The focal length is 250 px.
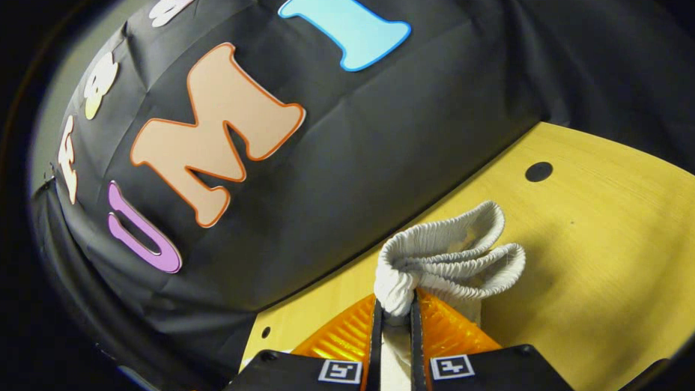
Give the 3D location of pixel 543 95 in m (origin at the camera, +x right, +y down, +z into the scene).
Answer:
(0.464, -0.285, 0.392)

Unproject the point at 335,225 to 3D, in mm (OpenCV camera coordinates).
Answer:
(-28, 79, 549)

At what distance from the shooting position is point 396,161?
472 mm

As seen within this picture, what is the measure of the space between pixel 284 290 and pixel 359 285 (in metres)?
0.283

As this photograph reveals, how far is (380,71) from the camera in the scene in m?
0.407

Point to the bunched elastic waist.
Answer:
[450,254]

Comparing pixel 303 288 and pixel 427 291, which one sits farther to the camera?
pixel 303 288

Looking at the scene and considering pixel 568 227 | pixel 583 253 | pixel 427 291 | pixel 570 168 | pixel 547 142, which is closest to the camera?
pixel 427 291

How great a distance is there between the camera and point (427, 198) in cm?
51.8

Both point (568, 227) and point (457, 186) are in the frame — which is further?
point (457, 186)

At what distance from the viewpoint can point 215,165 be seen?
46.8cm

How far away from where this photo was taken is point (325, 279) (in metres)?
0.633

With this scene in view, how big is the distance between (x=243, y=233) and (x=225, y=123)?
290 mm

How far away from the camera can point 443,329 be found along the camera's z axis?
87mm

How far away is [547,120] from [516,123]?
12.0 cm

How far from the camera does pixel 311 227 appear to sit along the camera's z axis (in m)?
0.555

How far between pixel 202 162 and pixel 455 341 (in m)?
0.550

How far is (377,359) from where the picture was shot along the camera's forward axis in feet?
0.237
